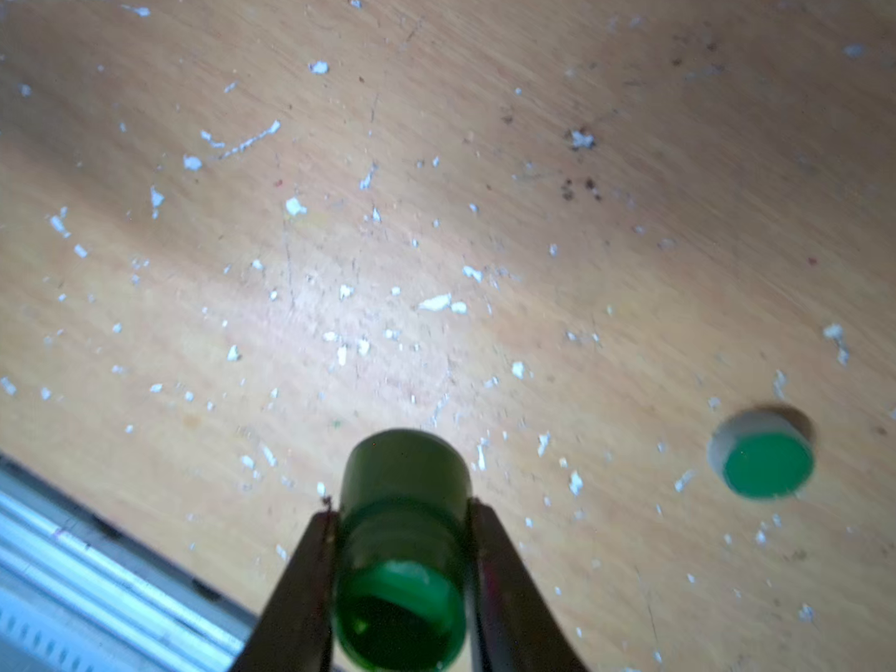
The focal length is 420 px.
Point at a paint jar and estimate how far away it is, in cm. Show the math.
Pixel: (404, 491)
Edges: (338, 546), (469, 554)
Size in the image = √((469 - 338)² + (554 - 546)²) = 131 px
True size ≈ 2.4 cm
Distance = focal length × true size / size in the image = 420 × 2.4 / 131 = 7.7 cm
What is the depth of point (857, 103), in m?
0.14
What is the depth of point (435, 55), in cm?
15.4
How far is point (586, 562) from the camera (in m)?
0.21
